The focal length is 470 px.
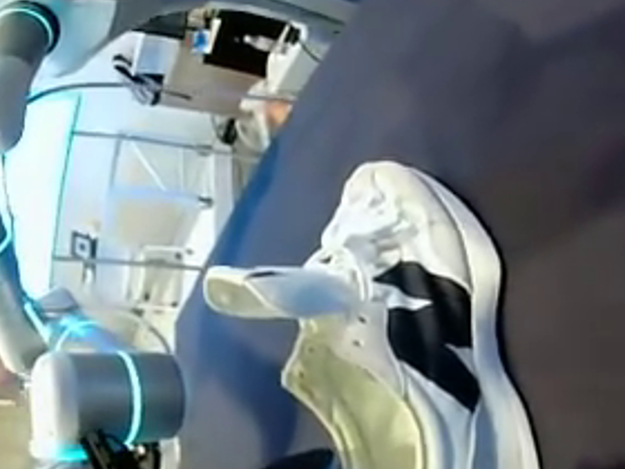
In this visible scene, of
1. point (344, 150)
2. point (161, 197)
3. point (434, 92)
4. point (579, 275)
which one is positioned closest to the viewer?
point (579, 275)

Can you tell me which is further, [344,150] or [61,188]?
[61,188]

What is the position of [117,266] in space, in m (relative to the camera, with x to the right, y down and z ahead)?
(-1.633, 0.216, 3.734)

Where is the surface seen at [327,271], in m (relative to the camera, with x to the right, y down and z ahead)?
(0.009, 0.022, 0.279)

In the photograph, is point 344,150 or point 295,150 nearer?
point 344,150

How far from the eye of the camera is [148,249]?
384.2 cm

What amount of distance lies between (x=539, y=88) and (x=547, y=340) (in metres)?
0.17

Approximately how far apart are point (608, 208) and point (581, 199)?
20 millimetres

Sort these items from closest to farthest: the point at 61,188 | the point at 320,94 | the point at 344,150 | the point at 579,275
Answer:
the point at 579,275 < the point at 344,150 < the point at 320,94 < the point at 61,188

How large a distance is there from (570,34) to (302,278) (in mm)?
239

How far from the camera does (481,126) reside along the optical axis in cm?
32.8

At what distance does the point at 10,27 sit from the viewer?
57.6 centimetres

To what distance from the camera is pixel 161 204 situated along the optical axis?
12.002 ft

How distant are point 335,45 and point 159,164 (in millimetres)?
3236

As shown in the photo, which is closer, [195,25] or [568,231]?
[568,231]

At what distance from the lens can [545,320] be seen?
250 mm

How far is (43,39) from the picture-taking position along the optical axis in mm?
631

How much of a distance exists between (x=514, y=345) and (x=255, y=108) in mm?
2503

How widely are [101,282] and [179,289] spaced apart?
27.46 inches

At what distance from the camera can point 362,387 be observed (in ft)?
0.83

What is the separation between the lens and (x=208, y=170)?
3580 mm

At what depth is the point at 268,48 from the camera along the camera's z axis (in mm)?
2461

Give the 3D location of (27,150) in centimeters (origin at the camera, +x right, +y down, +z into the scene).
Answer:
(-133.4, -47.6, 195.5)
